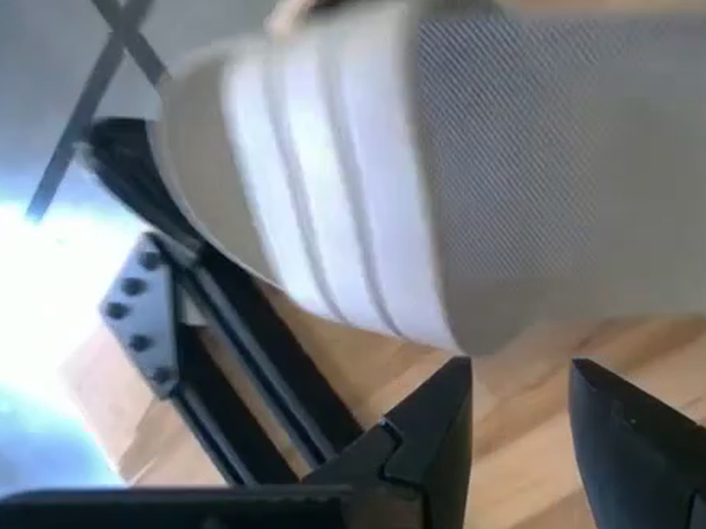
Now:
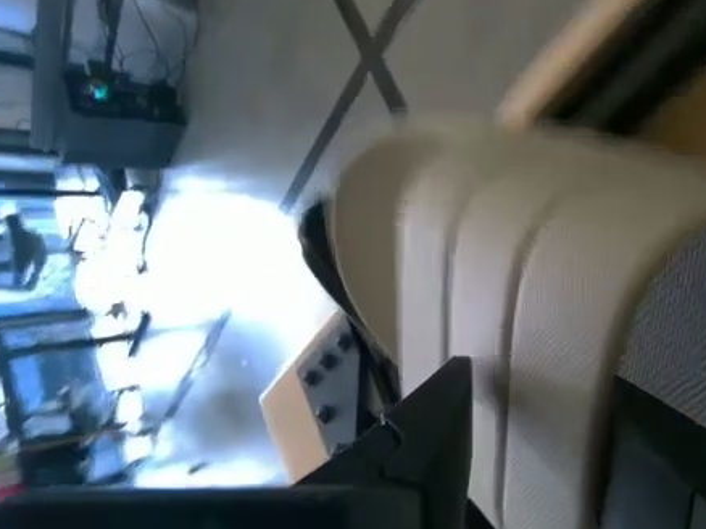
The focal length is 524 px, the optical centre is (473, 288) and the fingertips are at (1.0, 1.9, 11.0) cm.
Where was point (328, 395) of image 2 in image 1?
[137, 324]
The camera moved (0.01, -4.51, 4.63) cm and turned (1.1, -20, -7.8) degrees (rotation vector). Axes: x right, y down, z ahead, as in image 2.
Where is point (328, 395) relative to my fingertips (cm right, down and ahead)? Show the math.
In image 1: (137, 324)
Lens distortion: small
Without the rotation = (137, 324) rotated by (-1.1, 20, 7.8) degrees = (353, 300)
Shift in y = 300 − 395 = -95 px
Pixels from centre = 300 − 288 = 12 px
Depth = (focal length × move down − pixels from centre × move ahead) / shift = (524 × (-4.51) − 12 × 4.63) / (-95) = (-2363.24 − 55.56) / (-95) = -2418.8 / (-95) = 25.5 cm
Right of the camera = (x − centre x) × depth / focal length = (328 − 473) × 25.5 / 524 = -7.1 cm
Down from the camera = (y − centre y) × depth / focal length = (395 − 288) × 25.5 / 524 = 5.2 cm
From the fingertips = (right, down, depth) − fingertips = (-7.1, 5.2, 25.5) − (1.0, 1.9, 11.0) = (-8.1, 3.3, 14.5) cm
If I closed now, would that point be between the fingertips? no
